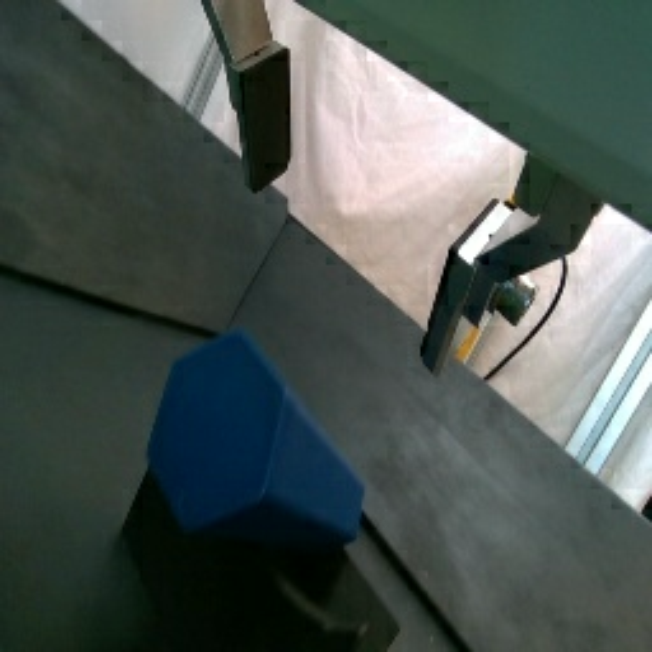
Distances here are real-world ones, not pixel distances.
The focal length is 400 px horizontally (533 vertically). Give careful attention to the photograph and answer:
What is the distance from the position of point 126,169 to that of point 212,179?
123mm

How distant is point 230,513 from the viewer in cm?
11.9

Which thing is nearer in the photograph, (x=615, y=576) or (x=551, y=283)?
(x=615, y=576)

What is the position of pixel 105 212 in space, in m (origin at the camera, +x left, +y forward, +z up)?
(0.206, 0.383, 0.084)

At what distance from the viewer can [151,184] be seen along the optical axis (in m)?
0.431

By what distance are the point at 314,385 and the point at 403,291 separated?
0.754 ft

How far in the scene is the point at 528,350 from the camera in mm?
532

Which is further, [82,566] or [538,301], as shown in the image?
[538,301]

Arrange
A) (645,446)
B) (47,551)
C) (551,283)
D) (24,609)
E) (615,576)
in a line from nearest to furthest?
(24,609) → (47,551) → (615,576) → (645,446) → (551,283)

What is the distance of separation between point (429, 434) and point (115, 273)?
340mm

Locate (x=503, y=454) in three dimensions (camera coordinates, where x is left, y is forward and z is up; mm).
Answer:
(-191, 411, -98)

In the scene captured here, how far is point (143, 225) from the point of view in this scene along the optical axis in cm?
41.7

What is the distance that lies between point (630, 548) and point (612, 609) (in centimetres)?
5.4

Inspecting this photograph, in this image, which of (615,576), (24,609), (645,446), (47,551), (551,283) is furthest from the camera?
(551,283)

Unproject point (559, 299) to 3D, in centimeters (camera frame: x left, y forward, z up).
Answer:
(-29.6, 48.7, 2.7)

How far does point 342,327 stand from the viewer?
0.508 metres

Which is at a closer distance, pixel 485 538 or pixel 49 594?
pixel 49 594

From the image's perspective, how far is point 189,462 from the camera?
127mm

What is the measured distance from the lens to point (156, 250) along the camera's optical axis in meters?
0.427

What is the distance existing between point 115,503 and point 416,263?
1.632 feet

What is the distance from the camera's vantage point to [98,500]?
0.214 meters

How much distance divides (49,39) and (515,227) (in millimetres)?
427

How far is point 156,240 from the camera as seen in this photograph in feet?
1.407
